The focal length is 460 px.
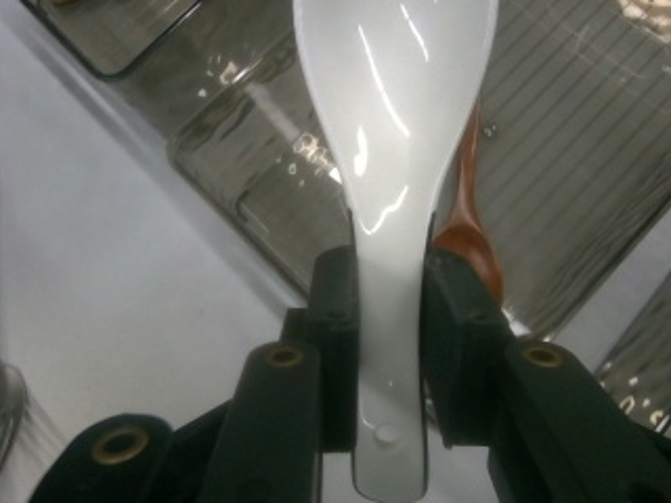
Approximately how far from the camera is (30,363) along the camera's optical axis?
9.66 inches

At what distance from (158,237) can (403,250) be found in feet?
0.646

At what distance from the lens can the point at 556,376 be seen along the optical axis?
0.066 meters

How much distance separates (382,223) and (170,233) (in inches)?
7.53

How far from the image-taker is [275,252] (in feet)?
0.795

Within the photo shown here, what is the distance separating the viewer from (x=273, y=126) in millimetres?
257

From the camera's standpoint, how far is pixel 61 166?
0.267 m

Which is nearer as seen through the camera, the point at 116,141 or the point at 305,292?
the point at 305,292

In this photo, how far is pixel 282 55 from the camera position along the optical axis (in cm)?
26.4

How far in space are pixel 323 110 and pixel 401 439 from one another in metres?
0.068

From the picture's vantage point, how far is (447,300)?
3.19 inches

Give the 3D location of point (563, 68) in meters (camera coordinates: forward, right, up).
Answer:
(0.247, 0.126, 0.101)

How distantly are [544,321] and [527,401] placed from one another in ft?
0.576

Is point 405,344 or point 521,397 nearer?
point 521,397

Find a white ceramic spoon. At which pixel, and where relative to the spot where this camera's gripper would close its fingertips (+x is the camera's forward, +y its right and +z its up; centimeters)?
(393, 126), offset (-2.6, -0.1, 3.2)

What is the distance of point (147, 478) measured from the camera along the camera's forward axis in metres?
0.053

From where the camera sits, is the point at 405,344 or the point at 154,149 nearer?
the point at 405,344

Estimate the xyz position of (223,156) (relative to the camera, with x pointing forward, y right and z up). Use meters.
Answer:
(0.256, -0.063, 0.053)
